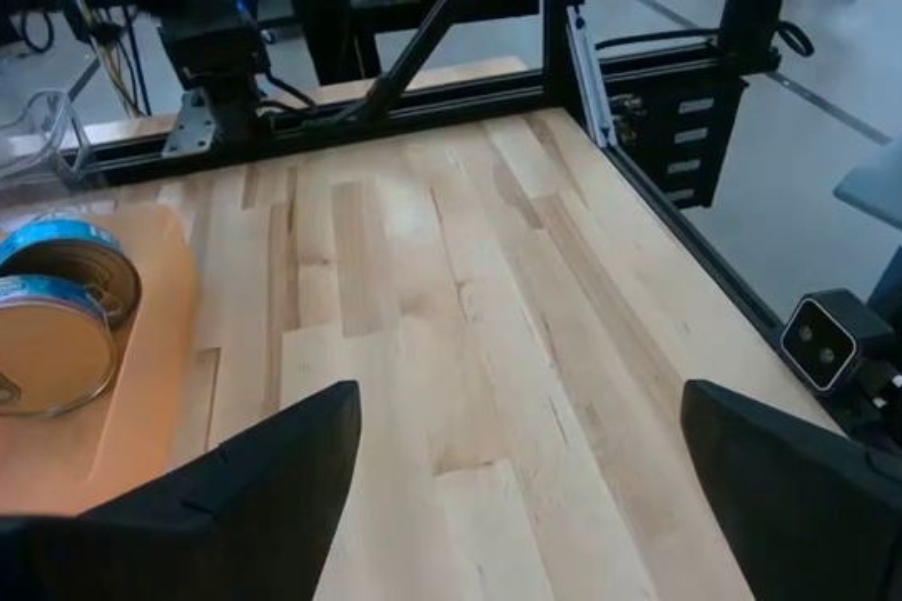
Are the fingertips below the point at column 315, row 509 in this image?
no

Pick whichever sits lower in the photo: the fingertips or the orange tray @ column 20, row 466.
the orange tray @ column 20, row 466

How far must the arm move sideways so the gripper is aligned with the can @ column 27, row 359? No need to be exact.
left 11 inches

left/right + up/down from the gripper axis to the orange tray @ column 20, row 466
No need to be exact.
left 11 inches and down 6 inches

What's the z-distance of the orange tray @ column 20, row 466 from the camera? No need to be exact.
13 inches

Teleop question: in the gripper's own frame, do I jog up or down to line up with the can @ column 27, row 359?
down

